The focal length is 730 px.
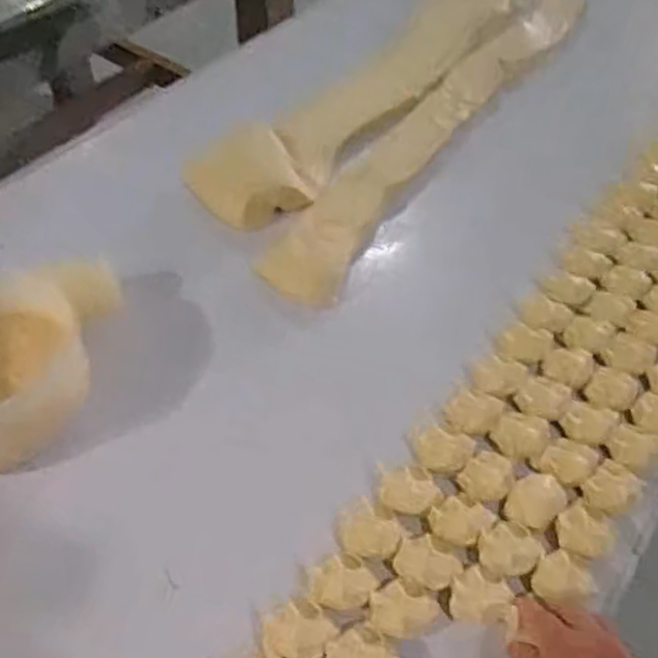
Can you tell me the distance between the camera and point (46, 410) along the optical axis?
25.82 inches

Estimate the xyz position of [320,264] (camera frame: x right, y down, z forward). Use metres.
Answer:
(-0.009, -0.070, 0.806)

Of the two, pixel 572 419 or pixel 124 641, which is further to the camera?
pixel 572 419

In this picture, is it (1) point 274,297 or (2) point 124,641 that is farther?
(1) point 274,297

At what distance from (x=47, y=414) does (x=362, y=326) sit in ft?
1.03

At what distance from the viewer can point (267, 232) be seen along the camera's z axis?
0.82 m

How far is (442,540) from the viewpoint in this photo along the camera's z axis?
603mm

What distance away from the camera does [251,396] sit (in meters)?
0.70

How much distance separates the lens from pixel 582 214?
0.89 m

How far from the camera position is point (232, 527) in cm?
63.0

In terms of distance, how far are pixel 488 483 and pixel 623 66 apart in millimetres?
771

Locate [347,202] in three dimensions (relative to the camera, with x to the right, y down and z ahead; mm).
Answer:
(22, -147, 868)

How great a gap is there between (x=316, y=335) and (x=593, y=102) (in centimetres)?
58.5

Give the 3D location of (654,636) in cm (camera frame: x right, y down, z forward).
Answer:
(69.2, 65.5, 150.0)

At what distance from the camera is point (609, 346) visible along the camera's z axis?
0.75 metres

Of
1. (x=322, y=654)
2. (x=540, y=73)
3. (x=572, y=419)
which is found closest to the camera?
(x=322, y=654)

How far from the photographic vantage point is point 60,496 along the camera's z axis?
2.033ft

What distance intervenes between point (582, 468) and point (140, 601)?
39.4 cm

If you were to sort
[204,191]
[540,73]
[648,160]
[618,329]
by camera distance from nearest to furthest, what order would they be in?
[618,329], [204,191], [648,160], [540,73]

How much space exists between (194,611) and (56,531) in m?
0.13

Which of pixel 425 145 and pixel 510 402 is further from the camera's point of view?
pixel 425 145

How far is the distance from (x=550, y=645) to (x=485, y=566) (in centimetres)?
10.6

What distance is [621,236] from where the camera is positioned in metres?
0.86
